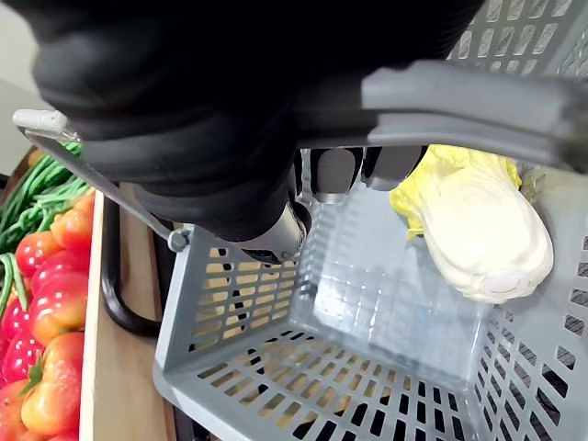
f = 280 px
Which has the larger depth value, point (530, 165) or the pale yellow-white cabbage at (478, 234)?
point (530, 165)
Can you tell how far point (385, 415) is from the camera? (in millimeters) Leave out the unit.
225
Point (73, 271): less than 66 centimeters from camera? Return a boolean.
true
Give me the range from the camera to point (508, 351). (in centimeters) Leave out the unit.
21.1
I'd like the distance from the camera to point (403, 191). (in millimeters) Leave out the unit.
264
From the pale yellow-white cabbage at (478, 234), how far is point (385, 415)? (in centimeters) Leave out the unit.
16.1
